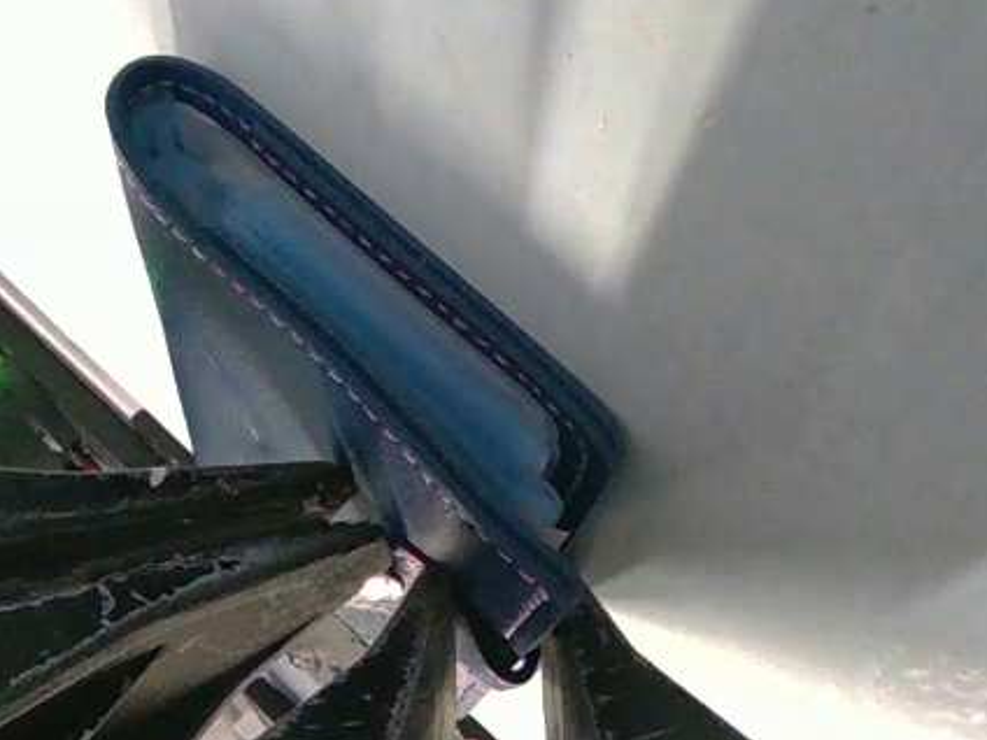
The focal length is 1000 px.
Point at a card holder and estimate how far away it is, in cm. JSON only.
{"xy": [345, 357], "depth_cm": 11.0}
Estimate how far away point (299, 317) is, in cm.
11.1
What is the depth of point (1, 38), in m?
0.159
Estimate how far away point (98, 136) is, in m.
0.159
